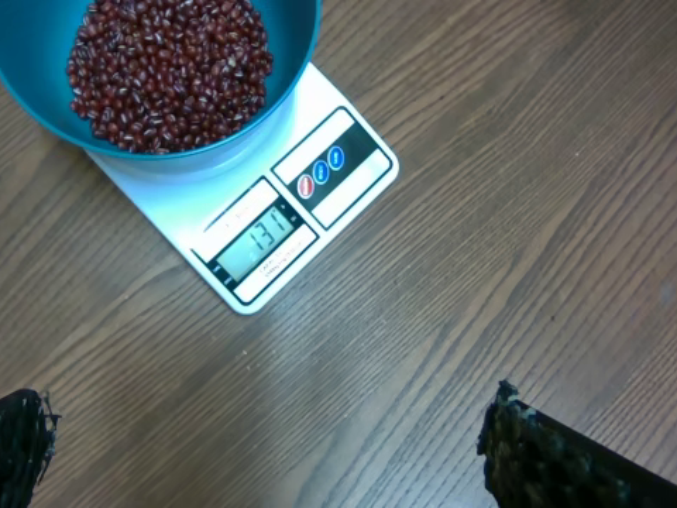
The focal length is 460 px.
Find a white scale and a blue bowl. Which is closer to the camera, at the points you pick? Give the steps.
White scale: at (248, 203), depth: about 29.8 cm
Blue bowl: at (30, 27), depth: about 24.8 cm
Depths: 24.8 < 29.8
Closer: blue bowl
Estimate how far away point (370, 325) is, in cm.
31.6
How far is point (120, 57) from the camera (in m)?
0.270
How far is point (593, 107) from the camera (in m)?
0.346
